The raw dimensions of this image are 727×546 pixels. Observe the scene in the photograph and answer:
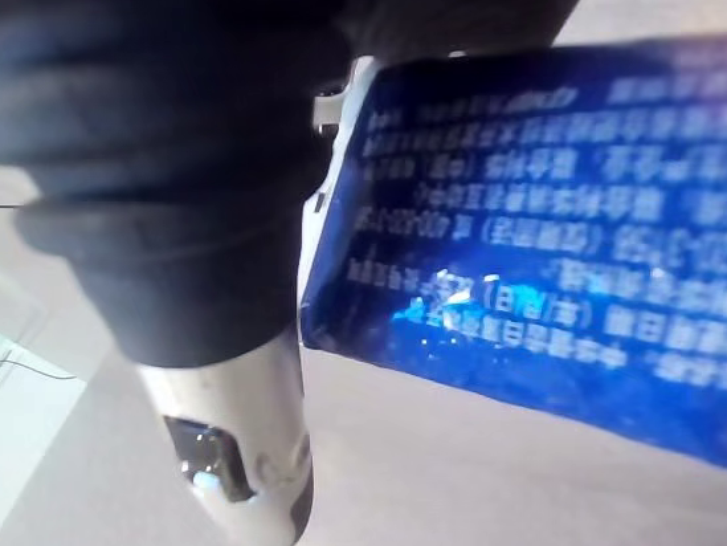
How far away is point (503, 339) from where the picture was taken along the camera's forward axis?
0.07m

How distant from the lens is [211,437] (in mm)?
73

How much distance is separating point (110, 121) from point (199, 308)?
28 mm

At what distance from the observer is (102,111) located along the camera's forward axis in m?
0.04

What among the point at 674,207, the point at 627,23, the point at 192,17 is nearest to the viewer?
the point at 192,17

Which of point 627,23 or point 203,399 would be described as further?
point 627,23

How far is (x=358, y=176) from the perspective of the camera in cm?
9.1

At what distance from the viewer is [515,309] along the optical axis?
0.235ft

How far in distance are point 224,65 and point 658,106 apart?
0.07 meters

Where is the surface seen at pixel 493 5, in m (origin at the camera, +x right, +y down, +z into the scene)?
(0.022, -0.046, 0.073)

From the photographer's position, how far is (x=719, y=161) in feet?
0.21

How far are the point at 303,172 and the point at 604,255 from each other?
49 mm

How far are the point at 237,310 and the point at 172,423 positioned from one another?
0.091 feet

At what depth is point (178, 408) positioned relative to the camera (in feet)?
0.23

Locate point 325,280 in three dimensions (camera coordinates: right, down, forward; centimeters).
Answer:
(-0.9, 0.2, 8.7)

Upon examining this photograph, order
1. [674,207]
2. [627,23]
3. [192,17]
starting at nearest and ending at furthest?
[192,17] → [674,207] → [627,23]

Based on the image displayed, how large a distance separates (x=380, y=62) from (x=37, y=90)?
6.0cm

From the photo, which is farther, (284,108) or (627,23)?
(627,23)

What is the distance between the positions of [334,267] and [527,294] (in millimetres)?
38

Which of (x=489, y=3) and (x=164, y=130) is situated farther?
(x=489, y=3)

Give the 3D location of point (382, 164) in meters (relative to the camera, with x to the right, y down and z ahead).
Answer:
(0.004, -0.023, 0.089)

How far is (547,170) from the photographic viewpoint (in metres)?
0.07

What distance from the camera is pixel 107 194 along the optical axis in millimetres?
51
